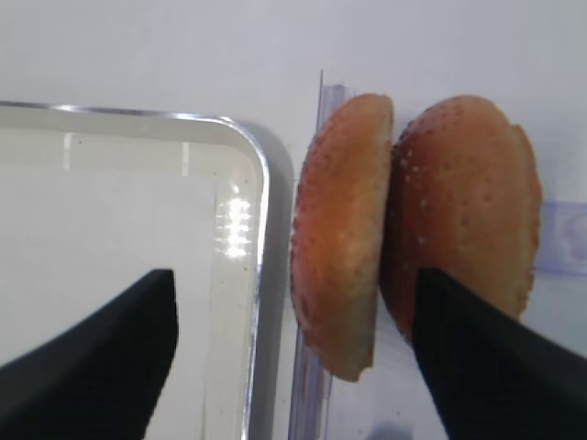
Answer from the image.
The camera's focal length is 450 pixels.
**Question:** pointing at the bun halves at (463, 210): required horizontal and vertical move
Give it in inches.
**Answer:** 1.8 inches right, then 0.9 inches up.

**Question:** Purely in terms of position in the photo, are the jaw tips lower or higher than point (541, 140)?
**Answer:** Lower.

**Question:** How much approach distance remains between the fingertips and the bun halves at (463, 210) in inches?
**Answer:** ~0.3 inches.

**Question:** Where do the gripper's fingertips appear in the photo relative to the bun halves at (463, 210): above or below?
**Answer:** Below.

